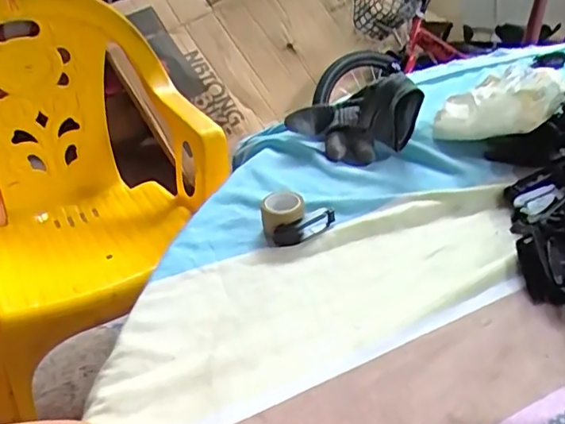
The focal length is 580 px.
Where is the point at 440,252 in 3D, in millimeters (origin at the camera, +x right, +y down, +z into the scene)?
(122, 32, 444)

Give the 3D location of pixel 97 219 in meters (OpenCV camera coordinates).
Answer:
(-0.422, 0.017, 1.312)

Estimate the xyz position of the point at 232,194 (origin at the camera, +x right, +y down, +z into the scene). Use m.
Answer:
(-0.047, -0.016, 0.532)

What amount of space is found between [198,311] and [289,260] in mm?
83

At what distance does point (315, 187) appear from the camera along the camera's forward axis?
21.19 inches

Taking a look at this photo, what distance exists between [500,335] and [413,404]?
0.282 feet

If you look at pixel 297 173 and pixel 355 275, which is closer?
pixel 355 275

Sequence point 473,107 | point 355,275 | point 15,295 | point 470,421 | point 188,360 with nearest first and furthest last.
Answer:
point 470,421, point 188,360, point 355,275, point 473,107, point 15,295

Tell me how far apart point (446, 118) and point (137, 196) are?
3.252ft

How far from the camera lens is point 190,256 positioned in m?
0.459

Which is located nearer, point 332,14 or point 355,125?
point 355,125

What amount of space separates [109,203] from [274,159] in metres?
0.929

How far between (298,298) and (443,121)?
0.271 m

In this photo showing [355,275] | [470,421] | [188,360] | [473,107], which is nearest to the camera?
[470,421]

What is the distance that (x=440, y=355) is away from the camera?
357 millimetres

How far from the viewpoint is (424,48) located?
2259mm

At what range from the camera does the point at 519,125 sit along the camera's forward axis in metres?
0.525

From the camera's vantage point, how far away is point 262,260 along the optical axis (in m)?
0.452

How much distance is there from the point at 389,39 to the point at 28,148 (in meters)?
1.454

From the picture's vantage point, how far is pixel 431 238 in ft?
1.506

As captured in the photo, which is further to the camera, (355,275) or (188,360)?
(355,275)

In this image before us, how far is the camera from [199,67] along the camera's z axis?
2.161 metres

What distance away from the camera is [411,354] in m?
0.358
